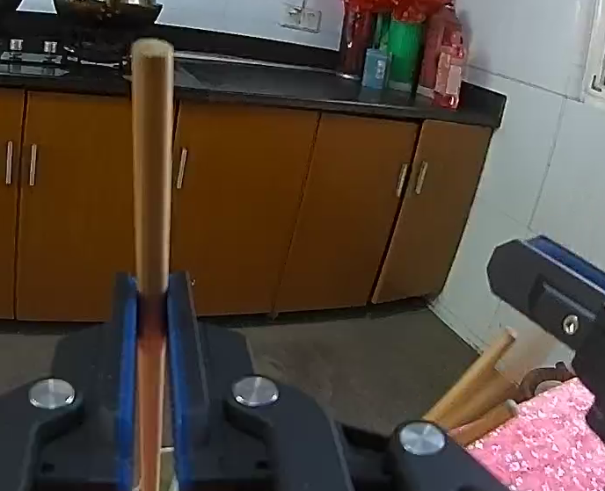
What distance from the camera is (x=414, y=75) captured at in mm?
1973

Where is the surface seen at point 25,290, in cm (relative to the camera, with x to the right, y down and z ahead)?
(-74.0, 14.1, 132.9)

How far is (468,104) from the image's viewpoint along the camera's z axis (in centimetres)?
188.1

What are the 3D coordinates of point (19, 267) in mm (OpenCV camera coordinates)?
(-735, 76, 1288)

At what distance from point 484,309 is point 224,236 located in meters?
1.047

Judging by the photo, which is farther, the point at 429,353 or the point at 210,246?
the point at 429,353

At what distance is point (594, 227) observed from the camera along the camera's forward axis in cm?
155.0

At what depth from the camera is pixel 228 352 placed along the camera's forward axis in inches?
3.73

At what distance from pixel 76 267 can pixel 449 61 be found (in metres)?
1.384

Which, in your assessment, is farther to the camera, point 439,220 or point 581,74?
point 439,220

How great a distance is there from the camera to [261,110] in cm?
140.1

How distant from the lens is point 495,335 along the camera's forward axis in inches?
75.31

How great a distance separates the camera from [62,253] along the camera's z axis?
132.7cm

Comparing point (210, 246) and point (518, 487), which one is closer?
point (518, 487)

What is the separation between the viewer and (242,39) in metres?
1.847

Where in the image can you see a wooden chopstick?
(154,164)

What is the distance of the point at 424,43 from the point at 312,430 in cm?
205.6

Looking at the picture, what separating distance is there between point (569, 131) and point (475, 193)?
461mm
